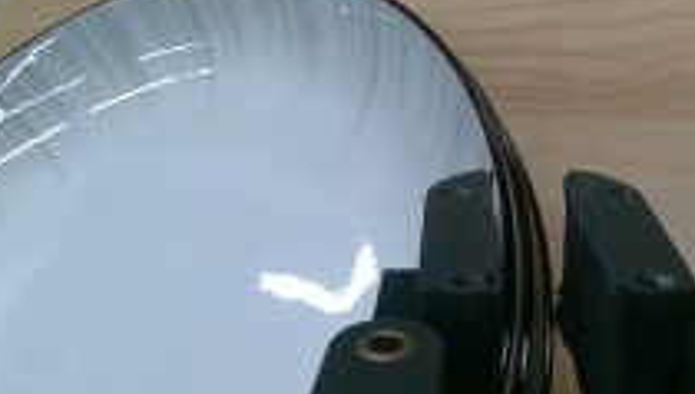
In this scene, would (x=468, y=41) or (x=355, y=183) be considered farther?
(x=468, y=41)

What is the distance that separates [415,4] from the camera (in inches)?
8.39

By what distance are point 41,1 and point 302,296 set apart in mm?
216

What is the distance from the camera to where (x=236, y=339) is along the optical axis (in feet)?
0.56

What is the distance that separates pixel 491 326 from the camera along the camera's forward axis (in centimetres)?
7.2

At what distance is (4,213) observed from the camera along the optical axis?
203 mm

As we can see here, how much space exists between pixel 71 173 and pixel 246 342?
7.2 centimetres

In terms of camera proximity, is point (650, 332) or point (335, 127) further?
point (335, 127)

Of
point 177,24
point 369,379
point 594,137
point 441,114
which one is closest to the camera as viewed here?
point 369,379

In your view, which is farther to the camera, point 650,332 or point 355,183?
point 355,183

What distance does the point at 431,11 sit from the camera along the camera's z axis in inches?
8.22

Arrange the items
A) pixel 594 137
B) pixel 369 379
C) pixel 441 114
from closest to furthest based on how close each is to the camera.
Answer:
pixel 369 379
pixel 441 114
pixel 594 137

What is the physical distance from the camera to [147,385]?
0.17 meters

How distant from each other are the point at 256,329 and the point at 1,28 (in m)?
0.22

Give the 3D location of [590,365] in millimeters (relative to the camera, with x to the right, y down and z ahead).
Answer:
(28, 20, 80)

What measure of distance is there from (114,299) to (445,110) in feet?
0.34

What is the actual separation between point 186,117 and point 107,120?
0.02 meters

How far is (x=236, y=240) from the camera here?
180mm

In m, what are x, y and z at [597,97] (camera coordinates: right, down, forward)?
(0.061, -0.024, 0.167)

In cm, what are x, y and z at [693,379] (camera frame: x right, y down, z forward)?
(3.3, 1.8, 6.5)

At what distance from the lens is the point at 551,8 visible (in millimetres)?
188

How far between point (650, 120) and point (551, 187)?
28 mm

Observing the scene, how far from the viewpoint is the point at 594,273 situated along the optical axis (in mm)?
79
